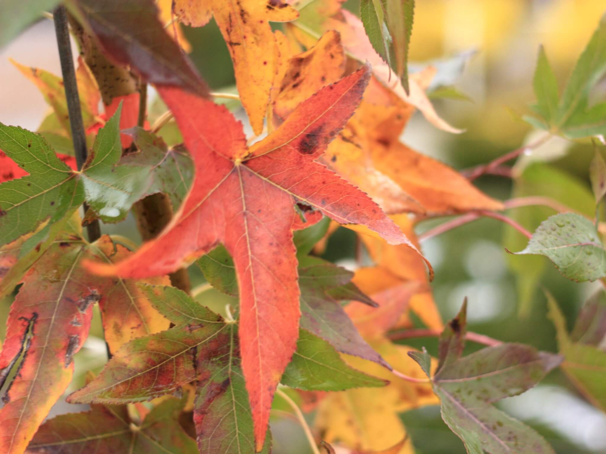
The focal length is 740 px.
Range to the dark metal stake?
(A) 50.7in
(B) 15.0in
(C) 8.1in
(D) 27.5in
B
